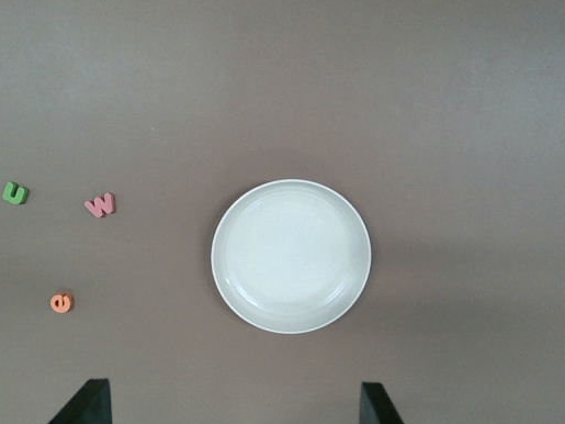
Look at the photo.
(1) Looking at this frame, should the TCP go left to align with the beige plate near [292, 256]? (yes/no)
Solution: No
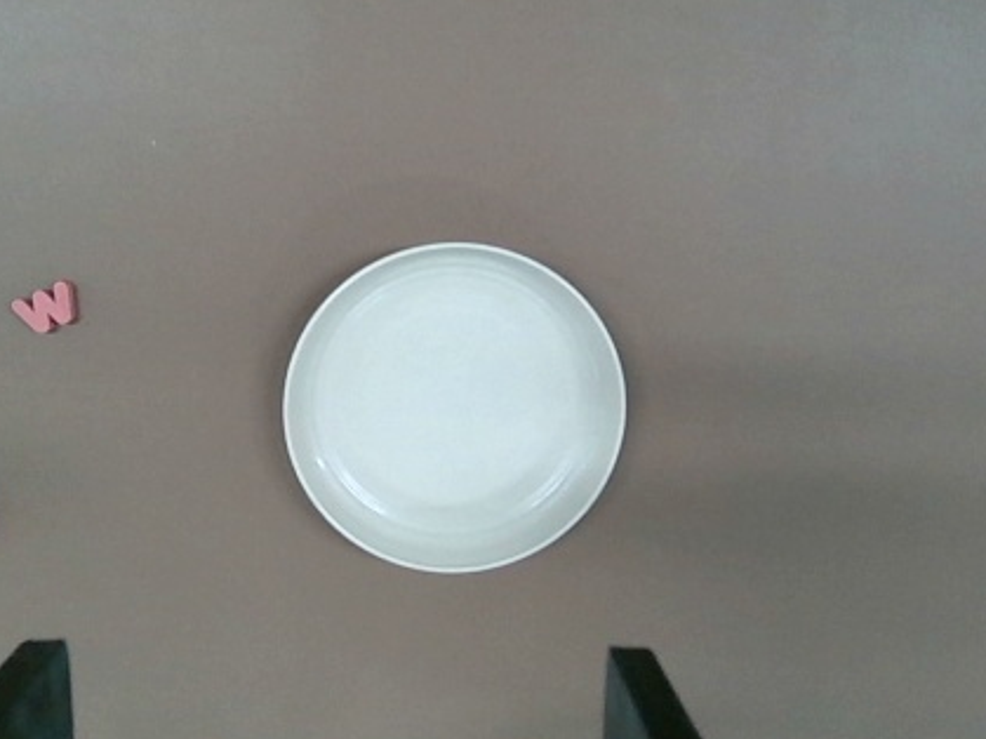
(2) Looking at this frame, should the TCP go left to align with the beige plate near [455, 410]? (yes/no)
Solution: No
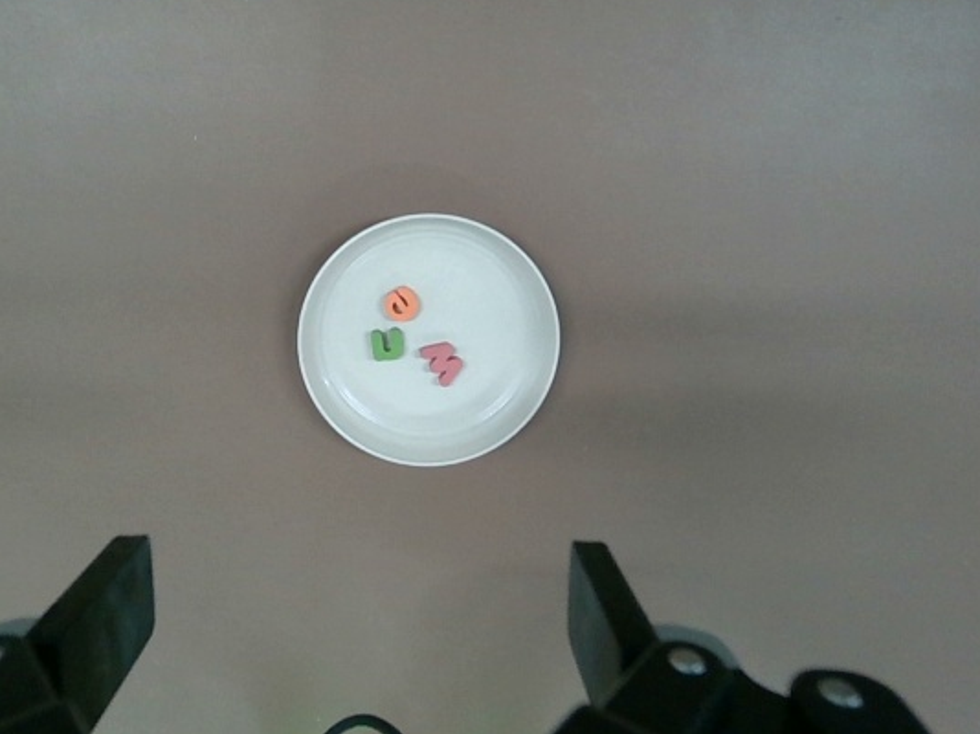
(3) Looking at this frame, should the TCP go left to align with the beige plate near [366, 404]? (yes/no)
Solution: Yes
